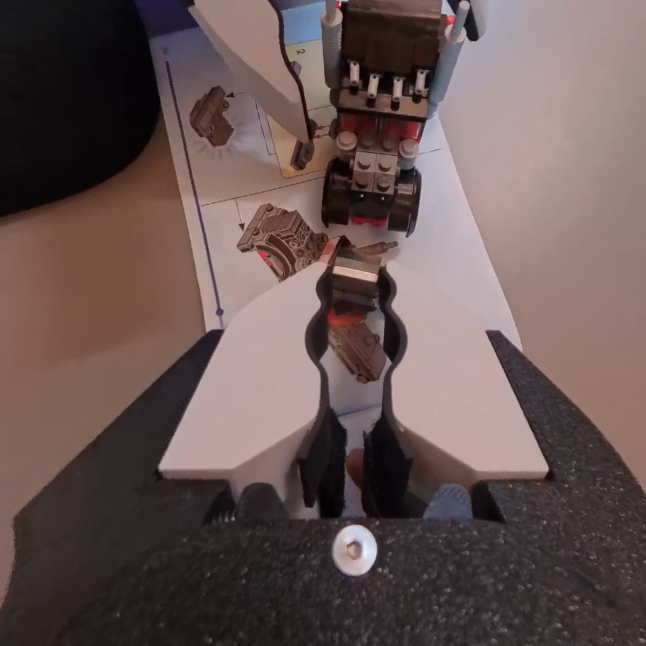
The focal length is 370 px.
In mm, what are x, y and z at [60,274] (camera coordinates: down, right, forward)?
(-23, -112, 174)

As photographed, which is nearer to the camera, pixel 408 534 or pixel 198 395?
pixel 408 534

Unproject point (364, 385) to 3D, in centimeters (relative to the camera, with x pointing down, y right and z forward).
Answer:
(2.5, 1.8, 15.9)

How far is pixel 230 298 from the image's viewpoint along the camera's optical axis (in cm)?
16.7

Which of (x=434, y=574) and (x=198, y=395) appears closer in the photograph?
(x=434, y=574)

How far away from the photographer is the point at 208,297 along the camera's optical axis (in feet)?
0.552

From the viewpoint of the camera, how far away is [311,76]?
0.175 m

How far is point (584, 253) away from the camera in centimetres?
15.7

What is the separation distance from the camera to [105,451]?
2.85 inches

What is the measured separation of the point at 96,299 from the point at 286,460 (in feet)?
0.458

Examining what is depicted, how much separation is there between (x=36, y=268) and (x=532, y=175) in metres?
0.227

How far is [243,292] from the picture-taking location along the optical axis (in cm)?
16.7

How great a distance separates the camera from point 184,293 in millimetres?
170

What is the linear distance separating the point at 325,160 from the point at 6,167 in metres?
0.129

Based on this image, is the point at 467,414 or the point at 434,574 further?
the point at 467,414

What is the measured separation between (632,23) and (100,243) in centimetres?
28.3

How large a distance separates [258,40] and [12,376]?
0.164 m

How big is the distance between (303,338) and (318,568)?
51 mm

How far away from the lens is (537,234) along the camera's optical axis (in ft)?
0.524

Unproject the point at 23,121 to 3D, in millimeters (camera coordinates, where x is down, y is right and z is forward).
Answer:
(-84, -122, 161)

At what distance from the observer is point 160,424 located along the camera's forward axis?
7.6cm
